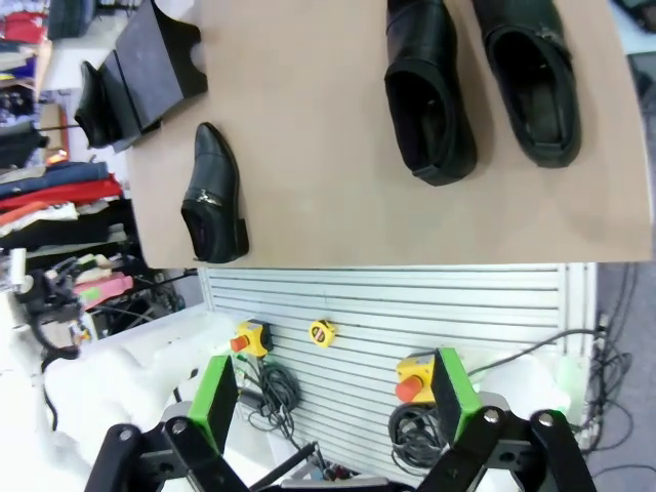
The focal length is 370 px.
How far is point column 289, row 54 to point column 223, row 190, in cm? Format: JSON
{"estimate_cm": 26.3}
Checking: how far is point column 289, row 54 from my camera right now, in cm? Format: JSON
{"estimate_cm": 53.1}
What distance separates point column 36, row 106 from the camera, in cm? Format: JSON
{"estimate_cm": 492.5}
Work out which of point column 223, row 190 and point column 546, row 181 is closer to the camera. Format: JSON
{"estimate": "point column 546, row 181"}
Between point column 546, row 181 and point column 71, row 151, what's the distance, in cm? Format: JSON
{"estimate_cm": 624.6}
